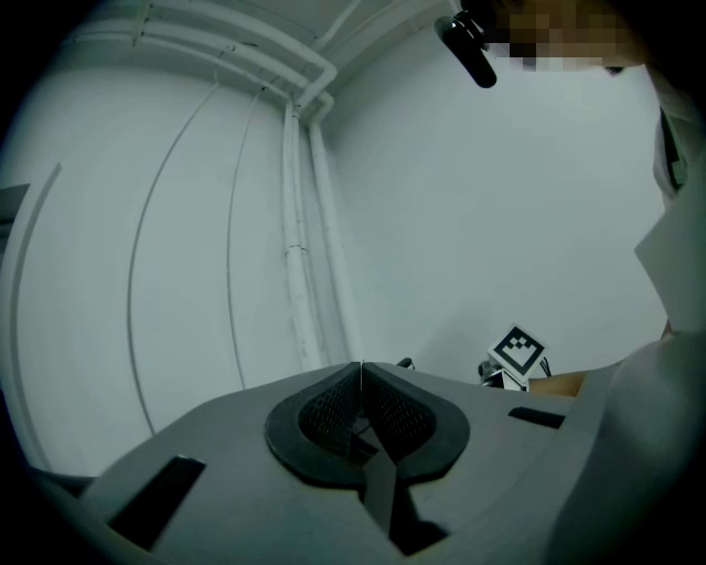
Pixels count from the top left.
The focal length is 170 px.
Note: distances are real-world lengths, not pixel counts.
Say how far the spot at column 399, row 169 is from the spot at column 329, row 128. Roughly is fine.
985 mm.
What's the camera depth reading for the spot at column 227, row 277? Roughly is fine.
452 mm.
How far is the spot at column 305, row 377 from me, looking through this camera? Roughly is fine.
85 mm.
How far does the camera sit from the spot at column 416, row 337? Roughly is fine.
743 mm.
